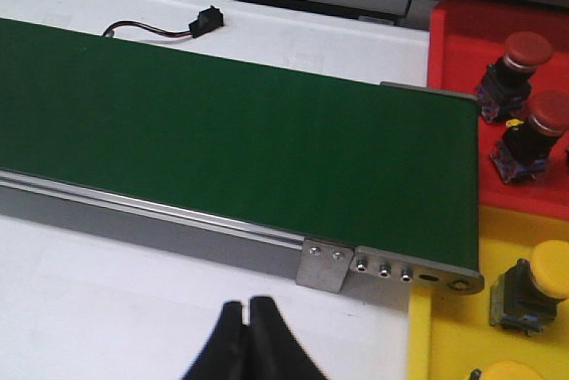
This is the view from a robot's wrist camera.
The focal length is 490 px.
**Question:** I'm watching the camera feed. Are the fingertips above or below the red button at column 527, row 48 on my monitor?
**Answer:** Below

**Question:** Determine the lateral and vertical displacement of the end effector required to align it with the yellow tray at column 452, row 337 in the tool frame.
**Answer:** 14.2 cm right / 14.2 cm down

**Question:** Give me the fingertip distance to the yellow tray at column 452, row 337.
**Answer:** 28.4 cm

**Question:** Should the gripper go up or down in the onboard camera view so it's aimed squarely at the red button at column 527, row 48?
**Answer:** Up

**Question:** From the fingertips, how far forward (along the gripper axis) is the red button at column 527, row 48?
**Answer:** 32.7 cm

